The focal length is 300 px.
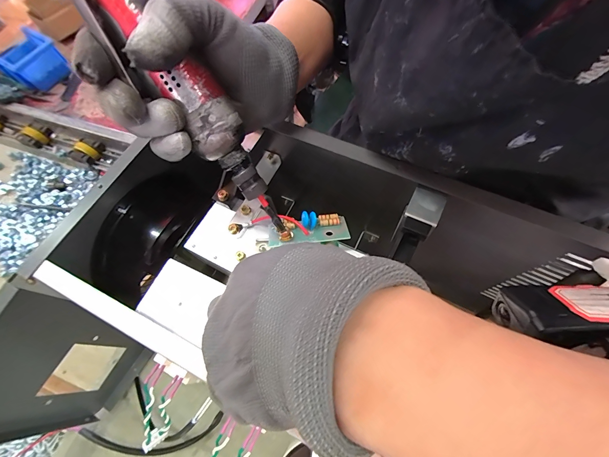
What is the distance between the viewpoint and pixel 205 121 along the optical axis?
0.181 m

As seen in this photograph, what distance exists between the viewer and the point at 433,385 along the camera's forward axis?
0.254 feet

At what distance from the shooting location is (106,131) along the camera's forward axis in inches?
24.32

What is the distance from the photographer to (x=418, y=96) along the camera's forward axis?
0.149m

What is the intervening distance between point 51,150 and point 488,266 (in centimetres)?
86.4

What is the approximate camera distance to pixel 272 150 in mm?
333

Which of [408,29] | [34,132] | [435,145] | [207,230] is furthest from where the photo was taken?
[34,132]

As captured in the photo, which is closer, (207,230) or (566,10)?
(566,10)

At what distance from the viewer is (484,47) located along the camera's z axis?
109mm

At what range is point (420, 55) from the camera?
0.139 metres

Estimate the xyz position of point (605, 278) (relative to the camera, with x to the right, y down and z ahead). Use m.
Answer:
(0.152, 0.025, 0.149)

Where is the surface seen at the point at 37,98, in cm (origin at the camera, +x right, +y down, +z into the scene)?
(-61.5, -29.9, 68.1)

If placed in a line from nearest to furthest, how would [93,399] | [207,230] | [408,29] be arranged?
[408,29] → [207,230] → [93,399]

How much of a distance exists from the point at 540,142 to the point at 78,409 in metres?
0.498

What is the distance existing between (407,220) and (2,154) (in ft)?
3.018

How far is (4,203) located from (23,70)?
0.965 ft

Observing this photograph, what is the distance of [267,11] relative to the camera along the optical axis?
89.6 centimetres

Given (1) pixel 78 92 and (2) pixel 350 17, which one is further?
(1) pixel 78 92

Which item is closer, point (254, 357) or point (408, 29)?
point (254, 357)

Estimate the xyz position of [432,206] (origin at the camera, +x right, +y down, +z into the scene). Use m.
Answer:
(0.100, -0.017, 0.231)

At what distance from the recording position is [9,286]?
0.740ft

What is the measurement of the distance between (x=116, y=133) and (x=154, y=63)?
57.0cm
